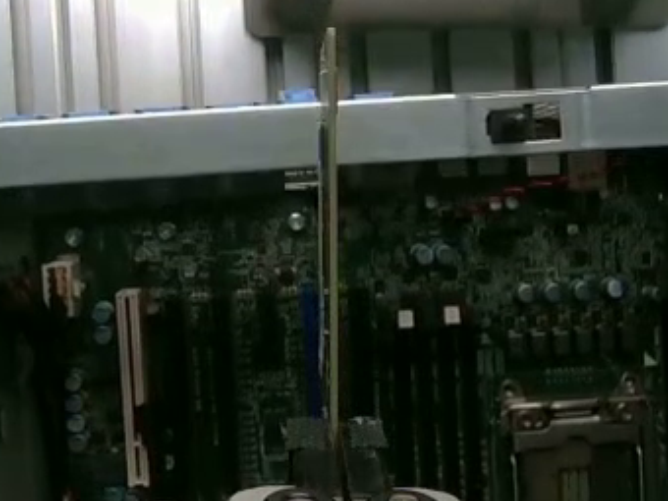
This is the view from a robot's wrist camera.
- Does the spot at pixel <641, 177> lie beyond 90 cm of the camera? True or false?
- False
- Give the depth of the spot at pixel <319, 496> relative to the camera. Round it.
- Around 12 cm
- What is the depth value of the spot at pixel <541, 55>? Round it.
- Around 37 cm
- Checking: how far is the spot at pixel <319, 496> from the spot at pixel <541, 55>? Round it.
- Around 31 cm
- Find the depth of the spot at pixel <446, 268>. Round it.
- Around 36 cm
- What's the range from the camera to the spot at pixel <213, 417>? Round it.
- Around 35 cm
